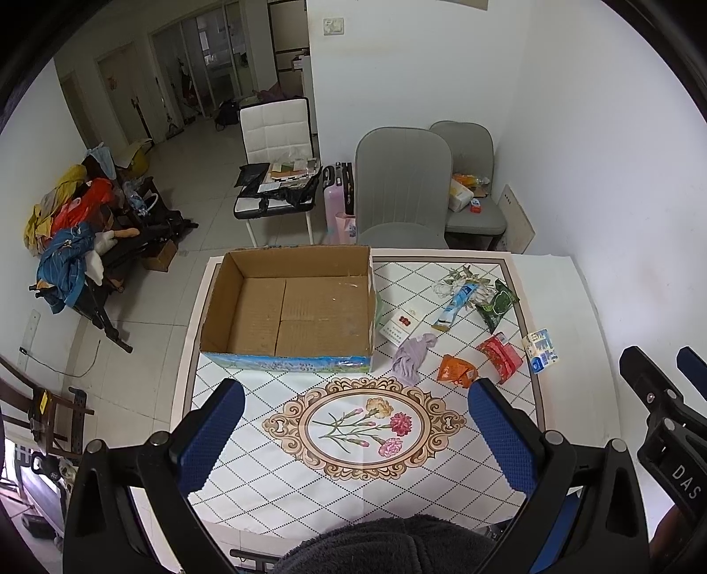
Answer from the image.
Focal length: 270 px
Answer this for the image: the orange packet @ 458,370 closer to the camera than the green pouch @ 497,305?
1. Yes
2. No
1

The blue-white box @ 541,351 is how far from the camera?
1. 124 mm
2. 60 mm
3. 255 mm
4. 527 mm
4

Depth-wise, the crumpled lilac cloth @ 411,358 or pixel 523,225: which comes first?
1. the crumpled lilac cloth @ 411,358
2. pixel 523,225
1

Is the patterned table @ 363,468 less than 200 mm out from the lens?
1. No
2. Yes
1

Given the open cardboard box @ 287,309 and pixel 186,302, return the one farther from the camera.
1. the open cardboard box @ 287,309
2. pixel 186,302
2

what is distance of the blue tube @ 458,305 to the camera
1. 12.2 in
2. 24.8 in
2

